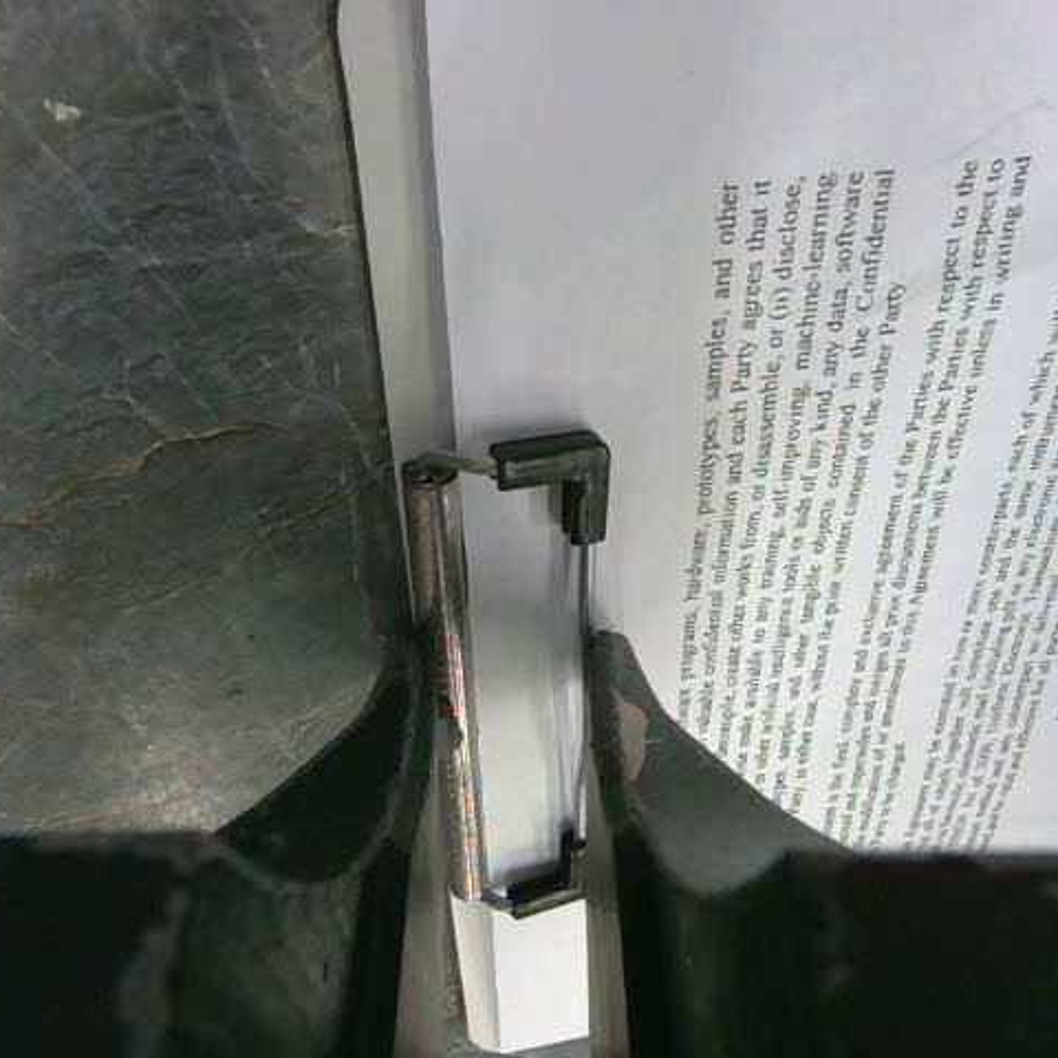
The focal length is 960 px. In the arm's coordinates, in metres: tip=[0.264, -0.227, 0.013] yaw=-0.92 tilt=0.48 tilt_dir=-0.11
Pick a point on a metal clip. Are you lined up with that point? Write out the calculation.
Metal clip: at (554, 463)
Going straight down, the gripper lands at: (515, 641)
Error right in the image ≈ 0.003 m
Error up in the image ≈ 0.034 m
Image right, in the arm's axes = (cos(yaw), sin(yaw)) = (cos(-0.92), sin(-0.92)) = (0.606, -0.796)
Image up, in the arm's axes = (-sin(yaw), cos(yaw)) = (0.796, 0.606)
Move = error right * image right + error up * image up = 0.003 * (0.606, -0.796) + 0.034 * (0.796, 0.606) = (0.029, 0.018) m
New position = tip + move = (0.264, -0.227) + (0.029, 0.018) = (0.293, -0.209) m
Distance to move = sqrt(0.029^2 + 0.018^2) = 0.034 m
Lined up (within 0.02 m)? 0.034 >= 0.02, so no
